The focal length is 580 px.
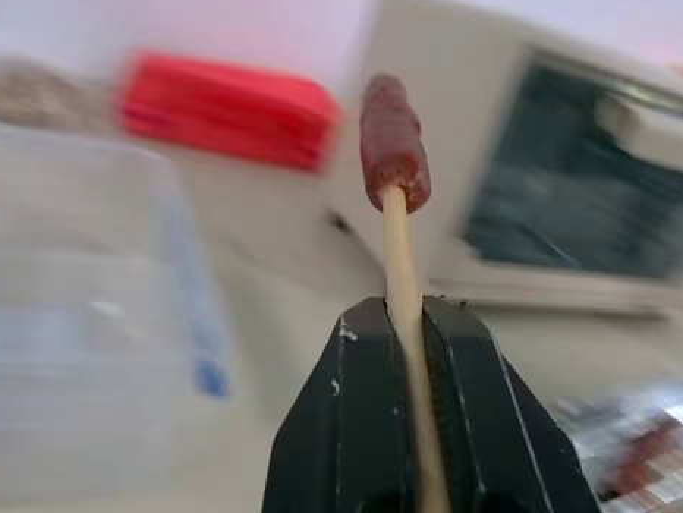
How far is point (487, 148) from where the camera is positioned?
0.329 m

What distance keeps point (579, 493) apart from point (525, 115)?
296 millimetres

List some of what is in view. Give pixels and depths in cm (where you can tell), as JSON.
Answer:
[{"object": "thin wooden skewer", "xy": [403, 263], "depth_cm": 10.1}, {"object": "reddish-brown sausage", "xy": [393, 141]}]

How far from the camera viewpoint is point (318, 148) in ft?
1.887

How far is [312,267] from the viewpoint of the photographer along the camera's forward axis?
39.5 cm

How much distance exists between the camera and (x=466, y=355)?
0.073 meters

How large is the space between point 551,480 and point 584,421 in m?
0.274

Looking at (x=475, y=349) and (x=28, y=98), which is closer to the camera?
(x=475, y=349)

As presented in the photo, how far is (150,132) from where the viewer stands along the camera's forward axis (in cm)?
54.8

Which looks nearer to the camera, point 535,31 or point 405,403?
point 405,403

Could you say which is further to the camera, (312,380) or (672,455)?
(672,455)

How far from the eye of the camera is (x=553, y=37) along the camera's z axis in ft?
0.987

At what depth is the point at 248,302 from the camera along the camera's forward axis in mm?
334

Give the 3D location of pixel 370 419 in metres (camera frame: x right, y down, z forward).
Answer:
(0.003, 0.019, 0.064)

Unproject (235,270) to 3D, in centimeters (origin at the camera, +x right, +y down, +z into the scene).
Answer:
(-6.7, 0.9, 36.2)

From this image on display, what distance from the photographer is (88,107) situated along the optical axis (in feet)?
1.805

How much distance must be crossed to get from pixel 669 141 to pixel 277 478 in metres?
0.344

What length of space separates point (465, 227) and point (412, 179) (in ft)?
0.784
